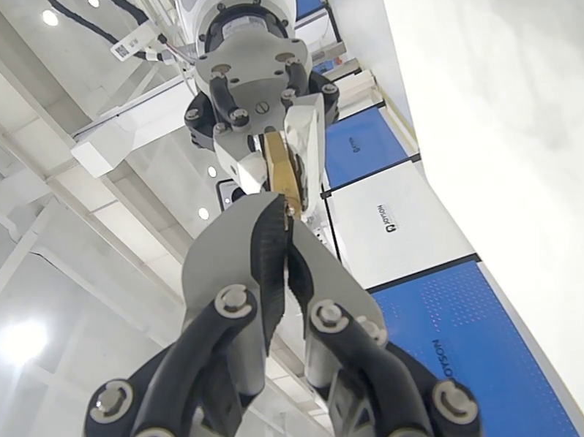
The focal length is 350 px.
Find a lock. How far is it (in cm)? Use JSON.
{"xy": [276, 168], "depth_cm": 15.3}
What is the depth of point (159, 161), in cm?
479.3
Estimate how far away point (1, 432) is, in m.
2.505
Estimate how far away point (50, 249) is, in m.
3.294
